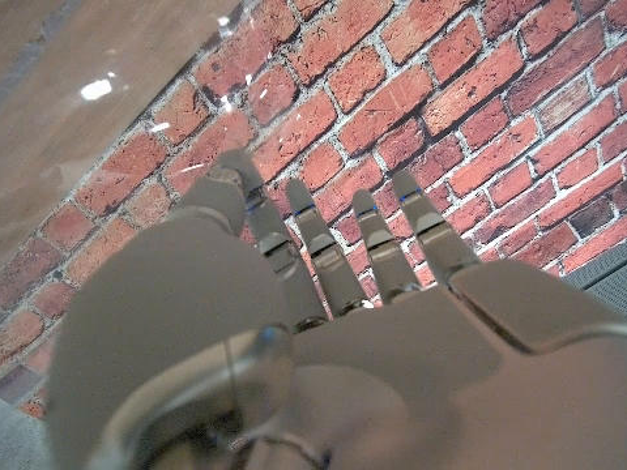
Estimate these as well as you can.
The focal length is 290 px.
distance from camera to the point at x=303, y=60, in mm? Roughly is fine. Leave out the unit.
477
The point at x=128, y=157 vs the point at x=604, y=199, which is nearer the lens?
point at x=128, y=157
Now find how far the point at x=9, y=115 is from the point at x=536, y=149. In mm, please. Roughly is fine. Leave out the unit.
765
